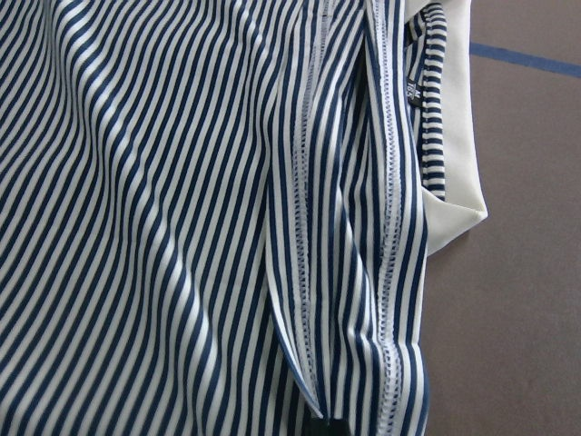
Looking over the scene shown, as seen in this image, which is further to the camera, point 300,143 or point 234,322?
point 300,143

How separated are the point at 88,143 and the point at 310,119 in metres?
0.112

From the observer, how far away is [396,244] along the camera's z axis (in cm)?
19.5

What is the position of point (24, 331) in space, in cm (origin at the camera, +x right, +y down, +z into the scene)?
(-11.3, 4.8, 17.7)

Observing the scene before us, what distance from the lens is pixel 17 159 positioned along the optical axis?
8.25 inches

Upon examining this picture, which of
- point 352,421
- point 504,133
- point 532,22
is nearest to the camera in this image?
point 352,421

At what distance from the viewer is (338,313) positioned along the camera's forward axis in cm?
18.2

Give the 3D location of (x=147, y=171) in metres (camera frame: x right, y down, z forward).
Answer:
(-0.071, -0.023, 0.208)

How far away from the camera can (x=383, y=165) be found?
0.206 metres

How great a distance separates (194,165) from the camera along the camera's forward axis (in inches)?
8.38

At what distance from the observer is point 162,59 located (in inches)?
9.20

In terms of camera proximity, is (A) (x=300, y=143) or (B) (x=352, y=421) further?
(A) (x=300, y=143)

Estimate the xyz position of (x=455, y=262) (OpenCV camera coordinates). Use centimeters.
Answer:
(8.1, 2.3, 20.9)

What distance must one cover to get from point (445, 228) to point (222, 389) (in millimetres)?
124

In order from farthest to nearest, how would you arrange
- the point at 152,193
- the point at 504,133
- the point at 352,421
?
the point at 504,133, the point at 152,193, the point at 352,421

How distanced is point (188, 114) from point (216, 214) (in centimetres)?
6.0

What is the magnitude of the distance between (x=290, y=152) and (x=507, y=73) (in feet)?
0.505

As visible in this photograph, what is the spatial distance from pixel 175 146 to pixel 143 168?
0.83 inches

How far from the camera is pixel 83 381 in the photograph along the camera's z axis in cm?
17.1

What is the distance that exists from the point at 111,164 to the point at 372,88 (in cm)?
13.8

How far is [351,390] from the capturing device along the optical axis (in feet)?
0.567

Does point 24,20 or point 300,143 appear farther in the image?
point 24,20

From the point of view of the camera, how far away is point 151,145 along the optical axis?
0.217m
